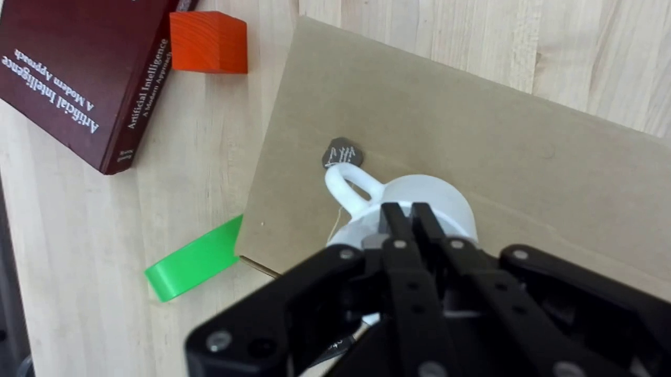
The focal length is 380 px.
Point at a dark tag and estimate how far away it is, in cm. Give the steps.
Pixel: (342, 153)
Opposite edges: (323, 153), (362, 150)
Size in pixels = √((362 - 323)² + (153 - 150)²) = 39 px
True size ≈ 3.1 cm
Depth = focal length · true size / size in pixels = 380 · 3.1 / 39 = 30.2 cm
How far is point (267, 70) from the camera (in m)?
0.390
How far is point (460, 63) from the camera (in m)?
0.337
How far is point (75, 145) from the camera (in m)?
0.433
